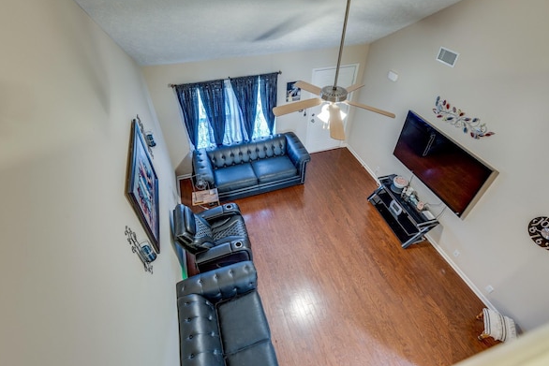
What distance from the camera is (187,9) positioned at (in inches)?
85.1

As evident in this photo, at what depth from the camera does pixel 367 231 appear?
14.4 ft

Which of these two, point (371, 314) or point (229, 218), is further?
point (229, 218)

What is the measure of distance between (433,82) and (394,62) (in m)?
0.94

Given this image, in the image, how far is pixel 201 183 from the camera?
4512mm

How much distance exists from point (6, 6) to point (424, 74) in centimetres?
438

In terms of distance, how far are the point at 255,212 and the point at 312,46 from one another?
3038mm

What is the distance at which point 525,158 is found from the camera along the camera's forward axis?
8.94 ft

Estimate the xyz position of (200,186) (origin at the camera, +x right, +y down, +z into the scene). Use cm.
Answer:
(-133, 6, 465)

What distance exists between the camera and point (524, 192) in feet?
9.15

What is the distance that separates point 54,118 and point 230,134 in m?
4.01

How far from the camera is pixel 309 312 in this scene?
3466 mm

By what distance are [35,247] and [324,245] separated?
3714mm

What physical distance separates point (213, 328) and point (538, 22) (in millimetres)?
4385

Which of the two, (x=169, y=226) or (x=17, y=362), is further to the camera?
(x=169, y=226)

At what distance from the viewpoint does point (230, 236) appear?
385cm

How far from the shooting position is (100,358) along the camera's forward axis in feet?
4.11

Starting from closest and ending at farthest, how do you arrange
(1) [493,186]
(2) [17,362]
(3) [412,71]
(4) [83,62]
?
(2) [17,362]
(4) [83,62]
(1) [493,186]
(3) [412,71]

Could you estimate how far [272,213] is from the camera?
4.72 metres

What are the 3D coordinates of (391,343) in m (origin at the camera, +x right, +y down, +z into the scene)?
(1.40, 1.93, 3.18)

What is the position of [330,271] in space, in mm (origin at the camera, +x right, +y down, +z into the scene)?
(821, 1308, 3867)

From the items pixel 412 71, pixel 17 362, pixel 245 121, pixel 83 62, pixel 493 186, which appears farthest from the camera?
pixel 245 121

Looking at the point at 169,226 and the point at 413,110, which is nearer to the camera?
the point at 169,226
